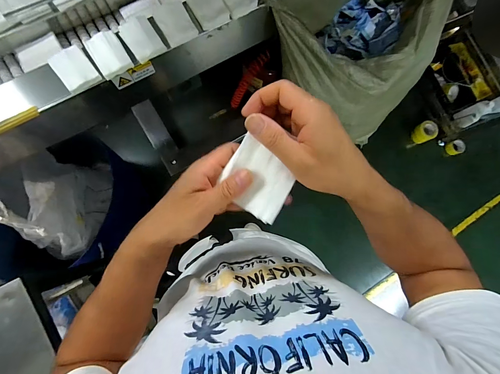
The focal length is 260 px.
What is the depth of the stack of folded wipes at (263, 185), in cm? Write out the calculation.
Edge pixels: (229, 160), (286, 197)
Real span ≈ 7.6 cm
Span in pixels = √((286 − 229)² + (197 − 160)²) = 68 px
Distance = focal length × real span / span in pixels = 260 × 7.6 / 68 = 29.1 cm
